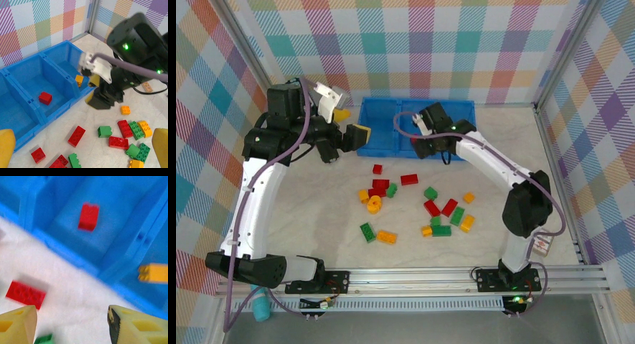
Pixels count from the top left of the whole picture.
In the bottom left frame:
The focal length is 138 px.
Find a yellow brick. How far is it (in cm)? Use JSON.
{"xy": [154, 273], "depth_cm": 24.5}
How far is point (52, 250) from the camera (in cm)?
24.0
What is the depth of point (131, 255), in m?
0.164
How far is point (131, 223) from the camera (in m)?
0.235
